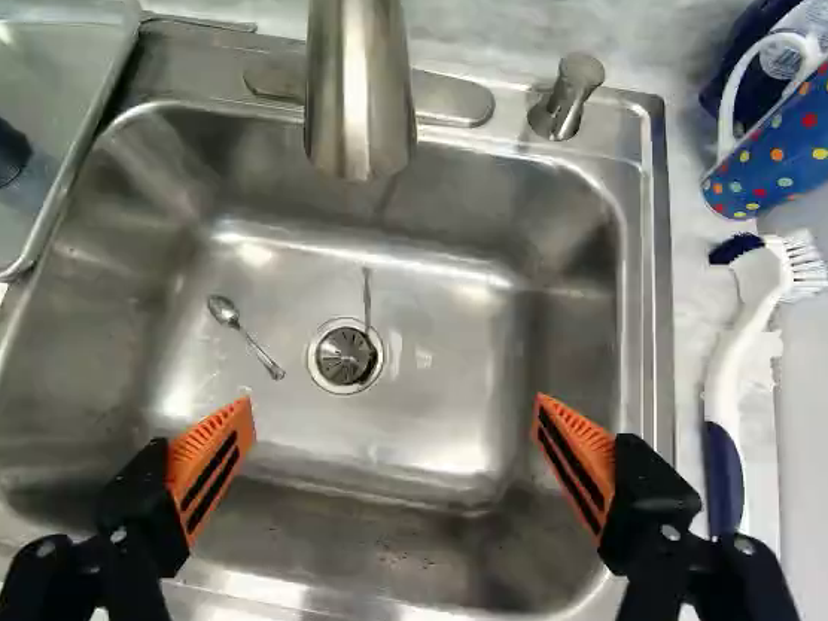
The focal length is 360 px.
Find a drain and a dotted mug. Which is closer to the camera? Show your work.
Drain: at (344, 352), depth: about 52.9 cm
Dotted mug: at (772, 177), depth: about 28.4 cm
Depths: 28.4 < 52.9
Closer to the camera: dotted mug
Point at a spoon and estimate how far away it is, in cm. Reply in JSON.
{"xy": [222, 309], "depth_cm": 52.2}
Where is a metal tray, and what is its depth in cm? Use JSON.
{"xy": [40, 58], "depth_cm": 37.7}
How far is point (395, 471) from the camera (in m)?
0.47
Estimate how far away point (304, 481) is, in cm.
45.8
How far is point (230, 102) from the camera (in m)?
0.37
